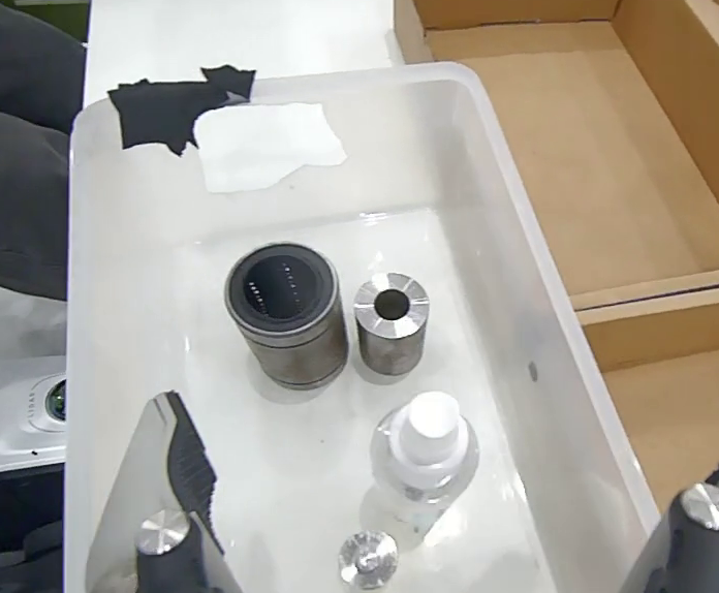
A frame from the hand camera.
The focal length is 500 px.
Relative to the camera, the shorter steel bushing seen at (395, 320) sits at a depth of 26.7 cm.
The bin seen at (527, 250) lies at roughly 21.6 cm from the camera.
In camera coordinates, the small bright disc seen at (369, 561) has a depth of 19.7 cm.
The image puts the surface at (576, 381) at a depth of 18.4 cm.
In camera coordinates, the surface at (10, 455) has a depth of 50.9 cm.
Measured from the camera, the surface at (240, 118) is 27.7 cm away.
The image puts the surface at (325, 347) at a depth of 25.3 cm.
